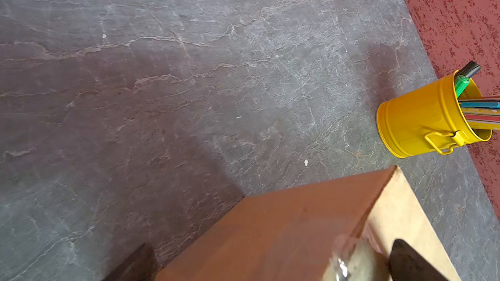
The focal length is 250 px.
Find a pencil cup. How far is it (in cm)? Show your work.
Location: (422, 124)
Edges: (384, 143), (461, 110)
Apparent size = √((461 − 384)² + (143 − 110)²) = 84 px
Real size ≈ 11.1 cm
Depth = focal length × real size ÷ apparent size = 250 × 11.1 ÷ 84 = 33.0 cm
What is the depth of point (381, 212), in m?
0.103
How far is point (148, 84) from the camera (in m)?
0.231
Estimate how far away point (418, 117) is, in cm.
34.3
